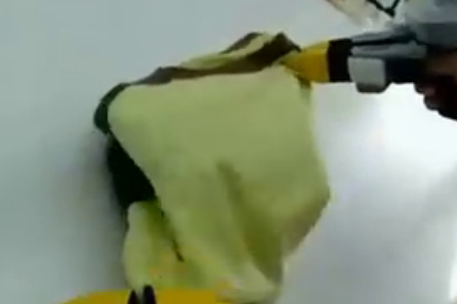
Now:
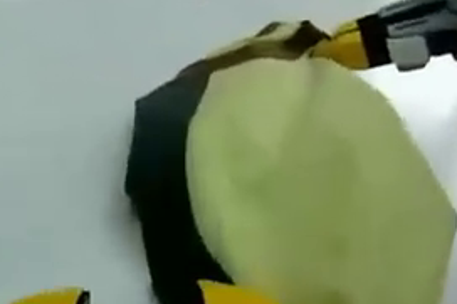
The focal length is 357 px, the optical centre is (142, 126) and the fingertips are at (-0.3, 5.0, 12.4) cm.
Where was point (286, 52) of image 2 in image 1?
[253, 70]
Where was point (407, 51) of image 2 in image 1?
[366, 72]
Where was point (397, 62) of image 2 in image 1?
[356, 82]
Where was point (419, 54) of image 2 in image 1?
[376, 77]
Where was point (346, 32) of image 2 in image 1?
[317, 47]
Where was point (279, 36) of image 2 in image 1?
[252, 48]
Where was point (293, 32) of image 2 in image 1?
[265, 44]
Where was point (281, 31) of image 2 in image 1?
[256, 42]
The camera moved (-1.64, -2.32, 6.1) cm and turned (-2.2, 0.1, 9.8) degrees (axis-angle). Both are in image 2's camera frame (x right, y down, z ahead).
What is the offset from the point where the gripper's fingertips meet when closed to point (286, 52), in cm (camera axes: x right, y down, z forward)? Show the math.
Match in image 1: (253, 70)
Lens distortion: too large to triangulate
Estimated depth ~ 24.2 cm
Right of the camera ~ 10.5 cm
Down from the camera ~ -5.4 cm
From the fingertips = (right, down, depth) - fingertips = (10.5, -5.4, 24.2) - (-0.3, 5.0, 12.4) = (10.8, -10.4, 11.8) cm
Between the fingers? no
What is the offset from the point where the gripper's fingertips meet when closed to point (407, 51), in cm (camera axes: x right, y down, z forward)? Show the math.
Match in image 1: (366, 72)
Lens distortion: too large to triangulate
Estimated depth ~ 20.1 cm
Right of the camera ~ 19.1 cm
Down from the camera ~ -5.5 cm
From the fingertips = (right, down, depth) - fingertips = (19.1, -5.5, 20.1) - (-0.3, 5.0, 12.4) = (19.4, -10.5, 7.7) cm
Between the fingers? no
